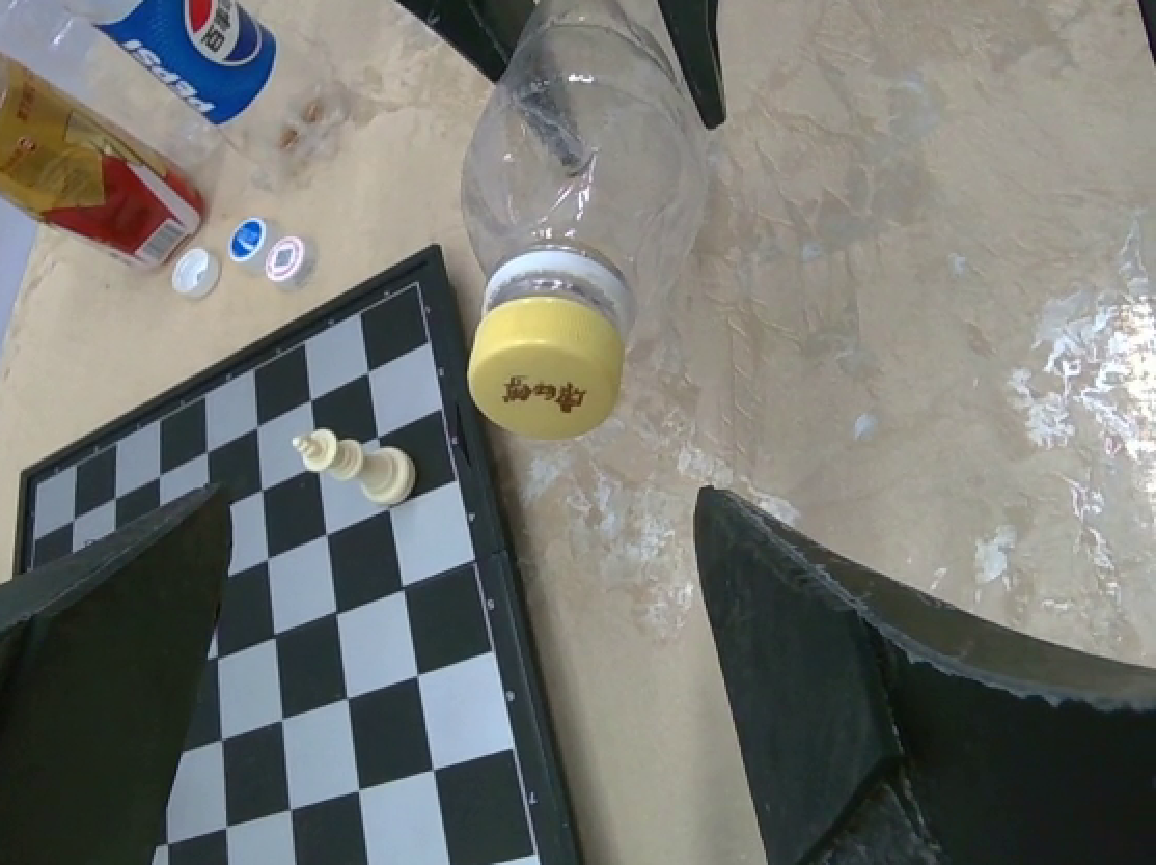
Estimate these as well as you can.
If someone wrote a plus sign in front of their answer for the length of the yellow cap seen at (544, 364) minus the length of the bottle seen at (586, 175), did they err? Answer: yes
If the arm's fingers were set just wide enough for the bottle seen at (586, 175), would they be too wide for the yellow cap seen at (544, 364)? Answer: yes
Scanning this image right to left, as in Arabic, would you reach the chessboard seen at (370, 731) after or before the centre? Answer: after
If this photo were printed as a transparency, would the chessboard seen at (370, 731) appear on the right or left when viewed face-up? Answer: left
